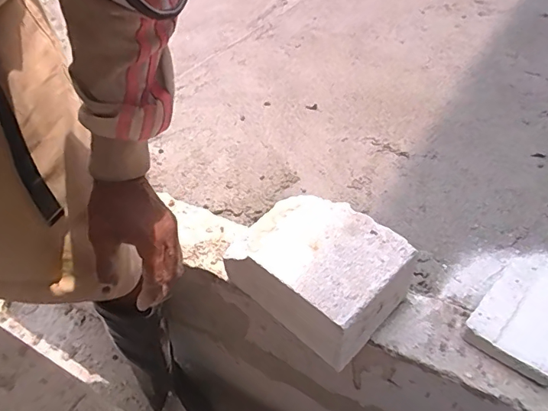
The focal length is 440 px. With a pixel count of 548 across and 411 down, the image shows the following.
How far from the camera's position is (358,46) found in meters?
1.212

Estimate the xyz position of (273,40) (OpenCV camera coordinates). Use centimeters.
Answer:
(-0.2, -46.8, 126.4)

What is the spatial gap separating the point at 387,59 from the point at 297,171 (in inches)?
20.32

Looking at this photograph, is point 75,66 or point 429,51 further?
point 429,51

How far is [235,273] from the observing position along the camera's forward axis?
22.94 inches

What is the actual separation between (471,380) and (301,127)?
574 mm

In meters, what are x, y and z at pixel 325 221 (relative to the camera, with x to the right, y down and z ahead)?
(0.063, 0.019, 0.544)

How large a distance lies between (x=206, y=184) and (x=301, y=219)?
30.3 centimetres

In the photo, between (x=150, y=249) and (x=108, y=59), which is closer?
(x=108, y=59)

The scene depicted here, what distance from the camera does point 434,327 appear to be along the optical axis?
547mm

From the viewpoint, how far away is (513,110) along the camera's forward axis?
933 mm

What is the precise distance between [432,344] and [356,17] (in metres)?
1.102

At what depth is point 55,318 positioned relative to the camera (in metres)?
1.080

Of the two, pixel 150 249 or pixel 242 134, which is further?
pixel 242 134

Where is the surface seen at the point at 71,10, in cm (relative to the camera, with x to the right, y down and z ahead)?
(-17.8, -17.1, 39.2)

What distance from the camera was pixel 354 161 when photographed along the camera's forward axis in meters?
0.828

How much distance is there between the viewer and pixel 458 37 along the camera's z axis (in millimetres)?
1228

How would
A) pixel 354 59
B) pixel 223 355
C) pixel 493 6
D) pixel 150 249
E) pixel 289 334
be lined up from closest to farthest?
pixel 150 249, pixel 289 334, pixel 223 355, pixel 354 59, pixel 493 6

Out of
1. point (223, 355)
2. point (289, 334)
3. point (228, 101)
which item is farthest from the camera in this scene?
point (228, 101)

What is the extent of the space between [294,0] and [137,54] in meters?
1.265

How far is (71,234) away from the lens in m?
0.533

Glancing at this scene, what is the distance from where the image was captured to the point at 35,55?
1.515 feet

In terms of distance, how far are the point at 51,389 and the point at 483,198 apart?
0.679 metres
